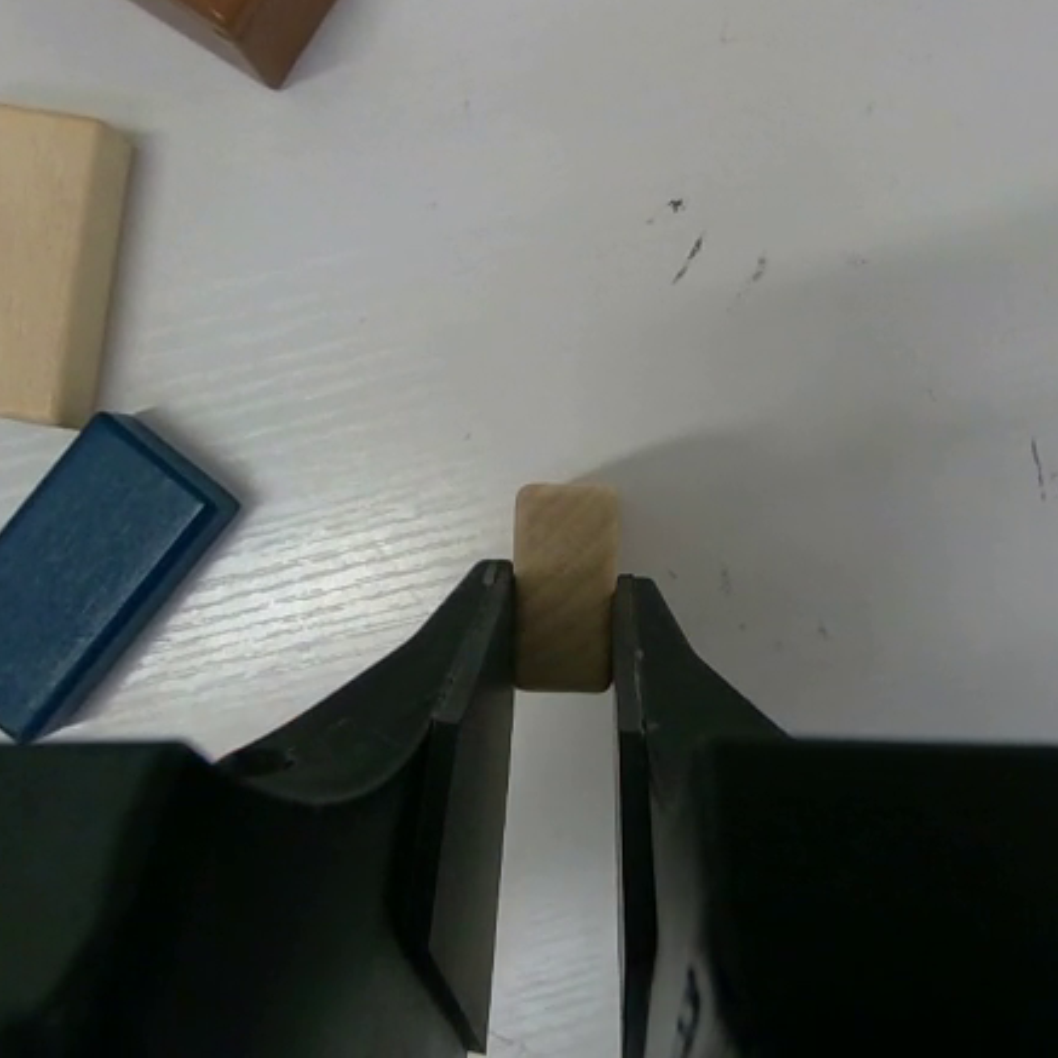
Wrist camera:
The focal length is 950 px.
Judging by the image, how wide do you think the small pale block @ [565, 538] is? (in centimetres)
1.4 cm.
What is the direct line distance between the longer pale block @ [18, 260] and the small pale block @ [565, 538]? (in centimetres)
12.4 cm.
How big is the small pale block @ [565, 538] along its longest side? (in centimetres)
3.0 cm.
